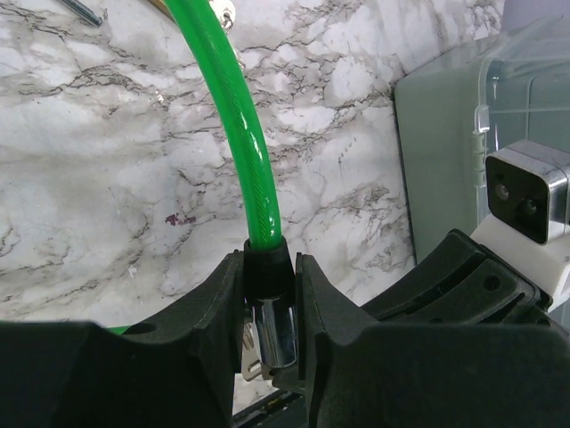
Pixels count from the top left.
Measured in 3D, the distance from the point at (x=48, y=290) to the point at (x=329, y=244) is 26.7 cm.
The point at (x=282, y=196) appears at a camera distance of 33.5 cm.
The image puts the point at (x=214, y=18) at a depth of 10.4 cm.
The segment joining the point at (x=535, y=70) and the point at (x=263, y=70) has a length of 24.1 cm.
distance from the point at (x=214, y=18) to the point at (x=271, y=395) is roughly 37.6 cm
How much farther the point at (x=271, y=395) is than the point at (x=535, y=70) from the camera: 7.5 cm.
